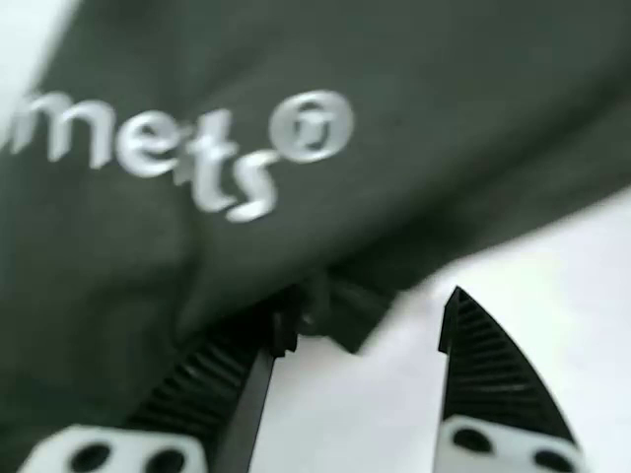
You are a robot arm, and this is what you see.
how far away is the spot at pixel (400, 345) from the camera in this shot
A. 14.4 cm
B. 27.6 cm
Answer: A.
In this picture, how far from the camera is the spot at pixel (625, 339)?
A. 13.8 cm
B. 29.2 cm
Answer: A.
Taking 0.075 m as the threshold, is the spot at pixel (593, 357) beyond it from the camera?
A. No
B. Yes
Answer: B.
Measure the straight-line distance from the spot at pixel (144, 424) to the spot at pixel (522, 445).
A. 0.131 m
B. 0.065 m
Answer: B.
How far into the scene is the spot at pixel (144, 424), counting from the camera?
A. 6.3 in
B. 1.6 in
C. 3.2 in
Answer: C.
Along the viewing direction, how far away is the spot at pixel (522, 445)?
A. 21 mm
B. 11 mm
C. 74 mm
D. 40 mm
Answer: C.
